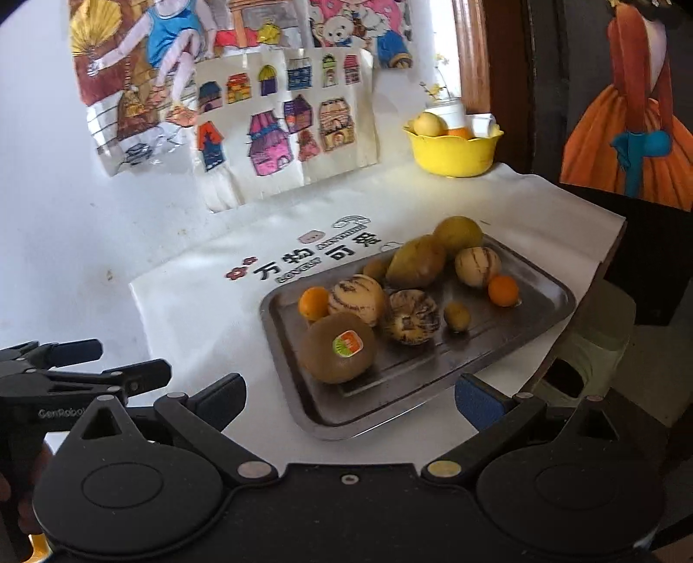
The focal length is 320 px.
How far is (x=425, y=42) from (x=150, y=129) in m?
0.617

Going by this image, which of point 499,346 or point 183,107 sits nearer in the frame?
point 499,346

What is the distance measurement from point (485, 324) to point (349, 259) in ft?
0.651

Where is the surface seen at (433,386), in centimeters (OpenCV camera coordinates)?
(6.4, 6.8, 23.8)

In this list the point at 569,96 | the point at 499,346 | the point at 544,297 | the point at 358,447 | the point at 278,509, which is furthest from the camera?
the point at 569,96

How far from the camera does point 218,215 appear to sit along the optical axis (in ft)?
1.679

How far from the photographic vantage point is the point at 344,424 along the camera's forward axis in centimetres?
23.5

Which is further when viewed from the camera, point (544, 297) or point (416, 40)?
point (416, 40)

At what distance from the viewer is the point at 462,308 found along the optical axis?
0.287m

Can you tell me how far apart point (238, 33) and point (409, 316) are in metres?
0.503

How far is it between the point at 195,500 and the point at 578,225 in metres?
0.580

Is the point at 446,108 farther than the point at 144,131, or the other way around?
the point at 446,108

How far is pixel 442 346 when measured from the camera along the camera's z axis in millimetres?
287

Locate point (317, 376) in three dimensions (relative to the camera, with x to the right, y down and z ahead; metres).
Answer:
(-0.026, 0.061, 0.250)

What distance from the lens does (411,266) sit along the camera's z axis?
334mm

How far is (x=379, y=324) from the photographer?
30.9 centimetres

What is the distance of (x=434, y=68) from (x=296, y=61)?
0.351 m

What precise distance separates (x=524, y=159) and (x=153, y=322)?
948mm

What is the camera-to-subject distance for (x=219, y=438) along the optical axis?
2.53 inches

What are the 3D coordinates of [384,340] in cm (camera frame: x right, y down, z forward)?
(3.1, 3.9, 29.8)

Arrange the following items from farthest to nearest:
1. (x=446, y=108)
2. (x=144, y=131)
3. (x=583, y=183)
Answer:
(x=583, y=183), (x=446, y=108), (x=144, y=131)

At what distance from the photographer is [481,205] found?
51.0 cm

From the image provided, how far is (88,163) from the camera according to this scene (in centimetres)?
32.8
